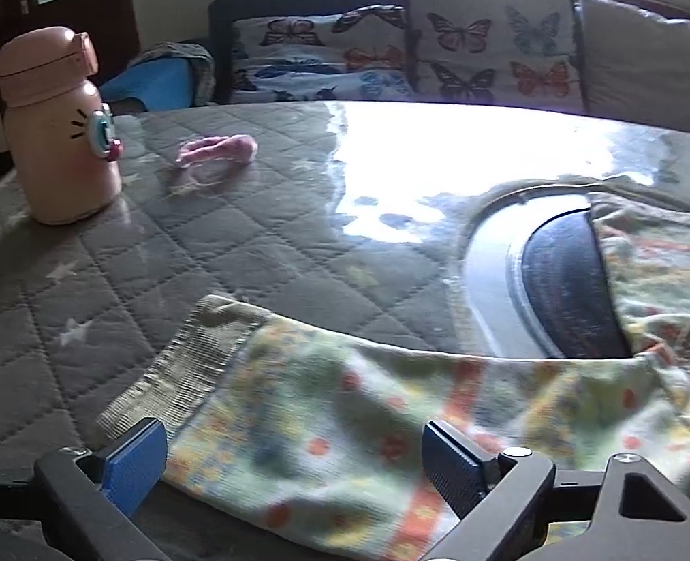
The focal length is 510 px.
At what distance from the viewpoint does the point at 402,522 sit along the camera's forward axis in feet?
0.552

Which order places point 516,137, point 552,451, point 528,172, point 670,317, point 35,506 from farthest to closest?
point 516,137
point 528,172
point 670,317
point 552,451
point 35,506

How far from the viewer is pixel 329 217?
345 millimetres

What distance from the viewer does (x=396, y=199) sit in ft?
1.202

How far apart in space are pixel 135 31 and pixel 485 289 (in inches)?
81.54

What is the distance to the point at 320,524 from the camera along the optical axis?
0.169 metres

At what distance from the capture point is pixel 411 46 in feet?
5.262

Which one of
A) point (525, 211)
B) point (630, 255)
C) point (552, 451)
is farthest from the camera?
point (525, 211)

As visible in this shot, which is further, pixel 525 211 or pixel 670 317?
pixel 525 211

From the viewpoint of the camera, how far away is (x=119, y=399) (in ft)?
0.700

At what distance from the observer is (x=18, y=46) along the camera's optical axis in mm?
284

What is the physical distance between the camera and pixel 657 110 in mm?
1517

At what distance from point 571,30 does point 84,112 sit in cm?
172.5

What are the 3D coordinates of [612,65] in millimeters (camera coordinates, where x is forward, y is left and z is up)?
(1531, -982, 779)

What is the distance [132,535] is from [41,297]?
27.1cm

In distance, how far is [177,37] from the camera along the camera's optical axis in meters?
1.807

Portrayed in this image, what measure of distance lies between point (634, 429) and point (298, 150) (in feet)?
1.161

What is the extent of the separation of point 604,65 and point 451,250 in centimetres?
169.6

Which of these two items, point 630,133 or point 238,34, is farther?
point 238,34

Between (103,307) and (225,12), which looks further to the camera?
(225,12)

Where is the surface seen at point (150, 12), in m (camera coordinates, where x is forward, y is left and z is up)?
(1.750, 0.764, 1.107)

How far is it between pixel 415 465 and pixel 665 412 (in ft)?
0.395

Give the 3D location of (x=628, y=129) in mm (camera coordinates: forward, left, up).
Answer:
(518, -340, 180)
